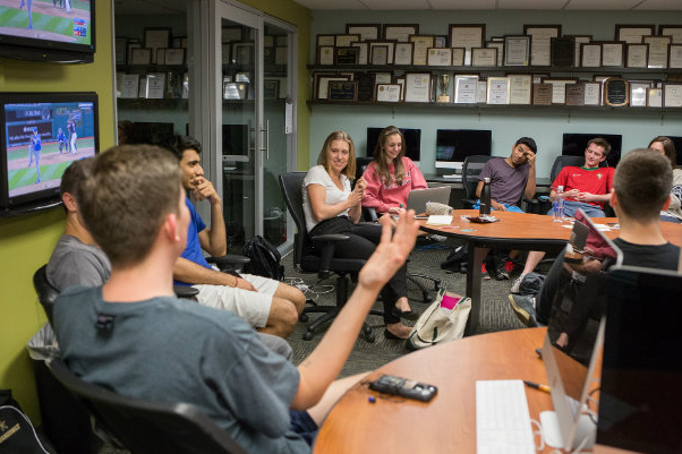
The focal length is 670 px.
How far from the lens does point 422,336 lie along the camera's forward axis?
344cm

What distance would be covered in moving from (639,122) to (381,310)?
374 centimetres

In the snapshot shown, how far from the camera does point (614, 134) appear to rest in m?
6.48

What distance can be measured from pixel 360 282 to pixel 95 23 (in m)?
2.26

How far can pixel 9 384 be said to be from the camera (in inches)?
101

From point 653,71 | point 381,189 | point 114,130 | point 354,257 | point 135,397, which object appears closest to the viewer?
point 135,397

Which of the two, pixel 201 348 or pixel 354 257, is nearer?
pixel 201 348

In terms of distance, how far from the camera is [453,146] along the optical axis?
21.8 feet

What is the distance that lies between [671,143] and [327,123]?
325cm

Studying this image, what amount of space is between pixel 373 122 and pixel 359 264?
341 centimetres

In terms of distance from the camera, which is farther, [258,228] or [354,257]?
[258,228]

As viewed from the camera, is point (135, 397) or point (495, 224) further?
point (495, 224)

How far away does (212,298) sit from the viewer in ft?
9.17

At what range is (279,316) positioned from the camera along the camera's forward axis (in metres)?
2.82

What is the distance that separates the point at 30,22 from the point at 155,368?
73.6 inches

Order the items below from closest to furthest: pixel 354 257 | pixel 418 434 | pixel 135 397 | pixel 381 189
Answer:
pixel 135 397, pixel 418 434, pixel 354 257, pixel 381 189

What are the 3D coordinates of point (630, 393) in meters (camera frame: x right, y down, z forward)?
(0.44, 0.25, 1.01)

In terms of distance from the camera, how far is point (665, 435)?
3.33 ft

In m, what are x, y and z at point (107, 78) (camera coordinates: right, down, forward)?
(-1.12, -0.71, 3.18)

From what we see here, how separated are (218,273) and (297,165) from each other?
12.6 feet

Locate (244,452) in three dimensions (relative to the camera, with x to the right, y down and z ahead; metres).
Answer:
(-0.16, 0.37, 1.10)

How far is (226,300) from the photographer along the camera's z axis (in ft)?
9.16

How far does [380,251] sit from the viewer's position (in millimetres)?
1335
